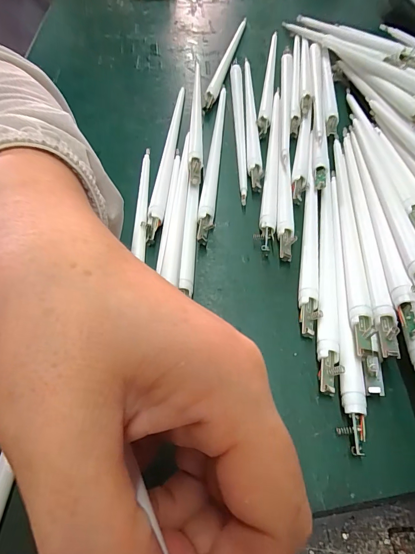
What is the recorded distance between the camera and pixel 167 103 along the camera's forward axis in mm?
341

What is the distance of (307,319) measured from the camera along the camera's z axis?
0.195 metres

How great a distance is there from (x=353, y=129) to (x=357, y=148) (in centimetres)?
2.3

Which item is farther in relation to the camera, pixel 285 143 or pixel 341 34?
pixel 341 34

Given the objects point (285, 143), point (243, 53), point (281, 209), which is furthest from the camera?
point (243, 53)

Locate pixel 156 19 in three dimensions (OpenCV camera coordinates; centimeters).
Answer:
(-6.4, -32.3, 46.5)

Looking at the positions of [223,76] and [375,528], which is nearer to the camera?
[375,528]

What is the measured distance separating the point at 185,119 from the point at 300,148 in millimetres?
115

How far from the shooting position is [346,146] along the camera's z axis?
0.292 meters

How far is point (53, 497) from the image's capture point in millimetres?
64

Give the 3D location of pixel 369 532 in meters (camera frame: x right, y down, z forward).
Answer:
(0.066, 0.104, 0.130)

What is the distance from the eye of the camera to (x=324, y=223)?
0.782ft

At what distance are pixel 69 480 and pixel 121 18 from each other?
56.0 cm

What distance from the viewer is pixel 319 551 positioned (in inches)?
4.96

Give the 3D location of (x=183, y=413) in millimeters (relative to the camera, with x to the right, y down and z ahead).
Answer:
(-6, 34, 80)

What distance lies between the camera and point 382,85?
29.6 centimetres

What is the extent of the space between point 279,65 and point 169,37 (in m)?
0.149

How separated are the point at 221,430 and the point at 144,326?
3.1 centimetres

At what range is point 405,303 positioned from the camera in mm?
175

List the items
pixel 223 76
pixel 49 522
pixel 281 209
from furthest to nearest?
pixel 223 76
pixel 281 209
pixel 49 522

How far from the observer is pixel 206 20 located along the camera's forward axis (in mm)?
458

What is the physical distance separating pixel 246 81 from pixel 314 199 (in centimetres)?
17.4

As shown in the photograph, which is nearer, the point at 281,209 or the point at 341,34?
the point at 281,209
